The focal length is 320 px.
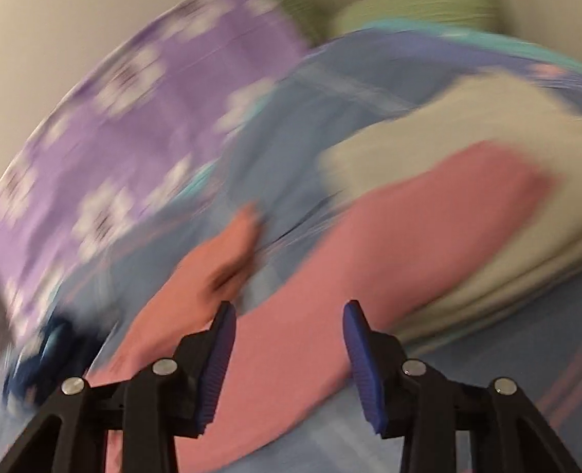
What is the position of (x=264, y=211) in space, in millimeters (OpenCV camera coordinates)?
(-42, -40, 499)

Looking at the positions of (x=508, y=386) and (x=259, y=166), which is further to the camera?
(x=259, y=166)

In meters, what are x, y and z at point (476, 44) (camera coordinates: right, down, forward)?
(0.319, -0.323, 0.395)

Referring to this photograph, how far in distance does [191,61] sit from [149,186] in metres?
0.42

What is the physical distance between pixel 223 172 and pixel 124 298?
323 mm

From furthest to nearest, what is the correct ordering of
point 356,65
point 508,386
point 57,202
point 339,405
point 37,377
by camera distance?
point 57,202 → point 356,65 → point 37,377 → point 339,405 → point 508,386

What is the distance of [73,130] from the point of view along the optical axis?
32.17 inches

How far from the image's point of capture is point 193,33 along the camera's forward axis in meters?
0.84

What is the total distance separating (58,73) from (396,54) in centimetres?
113.3

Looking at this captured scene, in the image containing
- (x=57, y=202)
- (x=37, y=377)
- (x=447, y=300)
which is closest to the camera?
(x=447, y=300)

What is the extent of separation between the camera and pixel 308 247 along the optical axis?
1.121 ft

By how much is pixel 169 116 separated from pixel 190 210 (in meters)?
0.40

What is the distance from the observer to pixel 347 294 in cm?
19.2

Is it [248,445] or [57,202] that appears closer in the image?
[248,445]

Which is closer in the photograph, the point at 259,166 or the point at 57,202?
the point at 259,166

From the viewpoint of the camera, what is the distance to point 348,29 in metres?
0.78

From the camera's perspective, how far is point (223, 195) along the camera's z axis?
0.60 metres

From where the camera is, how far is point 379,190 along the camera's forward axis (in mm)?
233

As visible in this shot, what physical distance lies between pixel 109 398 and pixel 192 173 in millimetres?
845

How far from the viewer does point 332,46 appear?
21.87 inches

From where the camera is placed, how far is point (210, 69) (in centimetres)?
86.4

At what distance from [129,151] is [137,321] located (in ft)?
2.18

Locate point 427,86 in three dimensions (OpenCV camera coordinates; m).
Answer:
(0.213, -0.231, 0.416)
